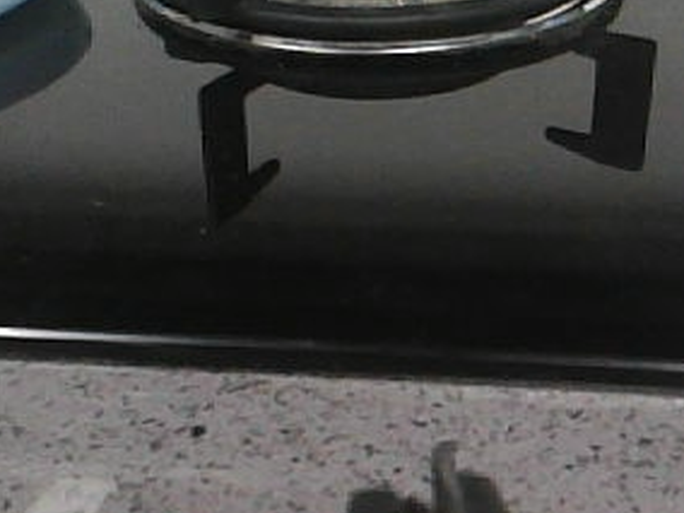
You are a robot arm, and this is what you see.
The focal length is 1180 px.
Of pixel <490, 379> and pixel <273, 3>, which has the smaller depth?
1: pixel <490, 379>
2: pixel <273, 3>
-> 1
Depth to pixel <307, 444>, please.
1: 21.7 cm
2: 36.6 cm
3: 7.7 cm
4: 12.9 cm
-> 1
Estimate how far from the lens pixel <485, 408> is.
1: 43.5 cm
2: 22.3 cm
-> 2
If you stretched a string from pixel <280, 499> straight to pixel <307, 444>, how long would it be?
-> 1.5 cm
